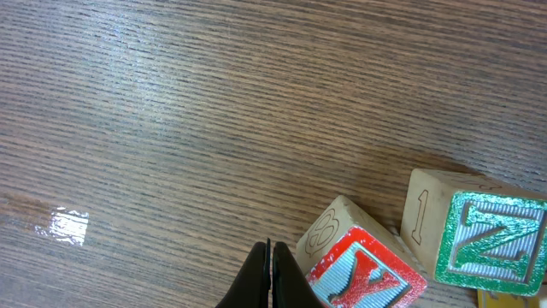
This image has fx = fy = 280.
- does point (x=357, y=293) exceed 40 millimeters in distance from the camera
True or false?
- True
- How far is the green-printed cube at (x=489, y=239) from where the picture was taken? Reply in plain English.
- The z-distance from the camera to the green-printed cube at (x=489, y=239) is 79 millimeters.
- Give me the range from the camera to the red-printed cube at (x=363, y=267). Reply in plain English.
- The camera sees the red-printed cube at (x=363, y=267) at a depth of 86 millimeters.
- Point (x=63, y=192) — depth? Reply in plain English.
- The photo places point (x=63, y=192) at a depth of 127 millimeters.
